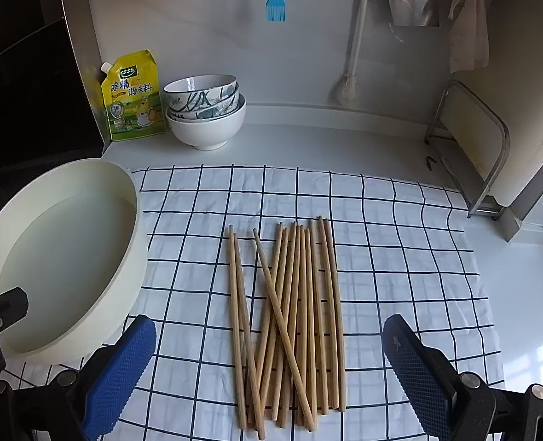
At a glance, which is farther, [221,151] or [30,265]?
[221,151]

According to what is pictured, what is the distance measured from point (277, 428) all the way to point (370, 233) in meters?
0.264

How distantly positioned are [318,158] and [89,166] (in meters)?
0.364

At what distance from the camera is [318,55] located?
17.30 inches

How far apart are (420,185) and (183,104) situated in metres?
0.374

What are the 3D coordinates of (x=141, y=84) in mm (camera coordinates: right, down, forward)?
(-246, -266, 458)

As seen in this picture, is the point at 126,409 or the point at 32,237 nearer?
the point at 126,409

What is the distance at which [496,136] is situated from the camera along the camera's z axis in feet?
1.003

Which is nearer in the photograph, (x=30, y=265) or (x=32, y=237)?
(x=30, y=265)

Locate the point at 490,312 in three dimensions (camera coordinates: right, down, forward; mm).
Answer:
(292, 113, 277)

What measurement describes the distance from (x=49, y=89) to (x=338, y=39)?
0.536 meters

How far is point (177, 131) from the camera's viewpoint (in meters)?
0.423

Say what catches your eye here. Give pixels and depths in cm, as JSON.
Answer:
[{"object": "yellow seasoning pouch", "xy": [129, 96], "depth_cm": 46.9}, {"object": "blue basting brush", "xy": [275, 8], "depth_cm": 33.0}, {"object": "long-handled brush", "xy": [353, 66], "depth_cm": 43.5}]

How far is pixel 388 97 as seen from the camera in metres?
0.482

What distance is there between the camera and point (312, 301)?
292 mm

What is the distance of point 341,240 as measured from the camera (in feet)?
1.158

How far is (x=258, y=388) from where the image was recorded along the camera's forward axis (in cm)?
23.1

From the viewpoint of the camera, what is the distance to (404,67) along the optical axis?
429 millimetres
